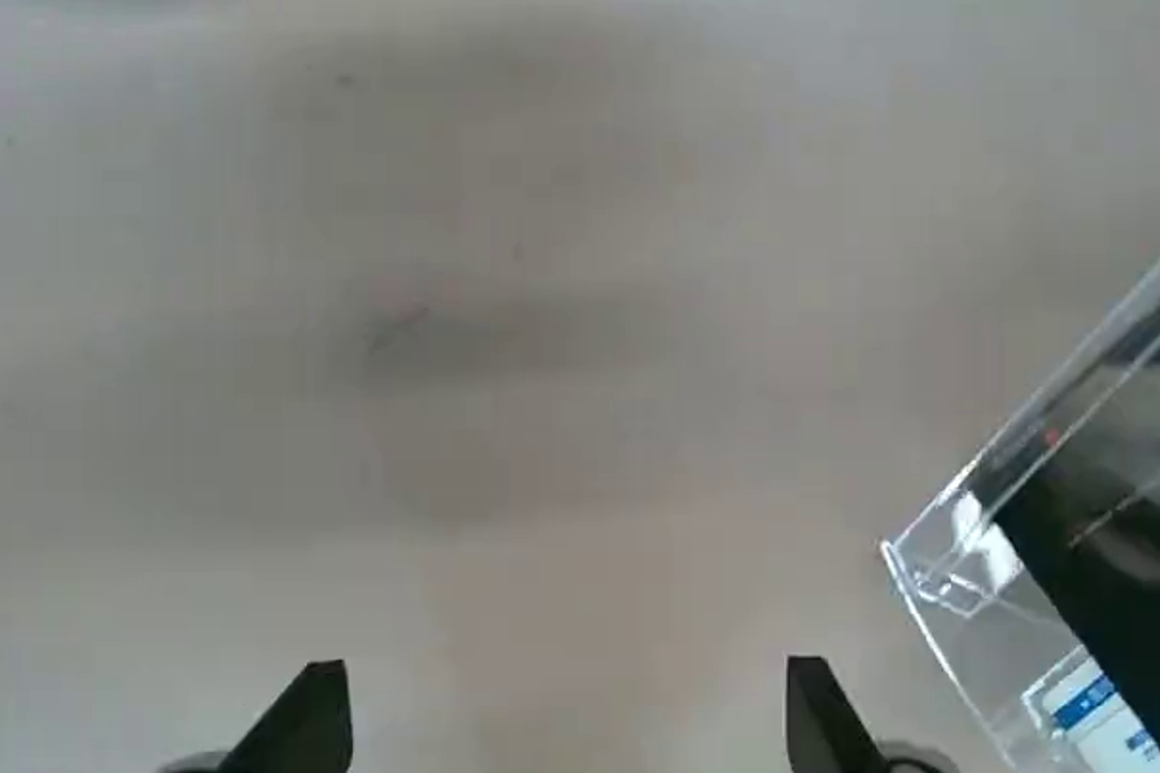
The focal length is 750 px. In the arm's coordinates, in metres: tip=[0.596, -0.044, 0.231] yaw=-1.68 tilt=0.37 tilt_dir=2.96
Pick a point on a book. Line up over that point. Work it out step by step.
Book: pixel (1130, 532)
Going straight down, the gripper lands at: (611, 297)
Error right in the image ≈ 0.224 m
Error up in the image ≈ -0.076 m
Image right, in the arm's axes = (cos(yaw), sin(yaw)) = (cos(-1.68), sin(-1.68)) = (-0.109, -0.994)
Image up, in the arm's axes = (-sin(yaw), cos(yaw)) = (0.994, -0.109)
Move = error right × image right + error up × image up = 0.224 × (-0.109, -0.994) + (-0.076) × (0.994, -0.109) = (-0.100, -0.214) m
Target = tip + move = (0.596, -0.044) + (-0.100, -0.214) = (0.496, -0.258) m
Length of the move = √((-0.100)² + (-0.214)²) = 0.236 m
Already lined up (within 0.02 m)? 0.236 ≥ 0.02, so no
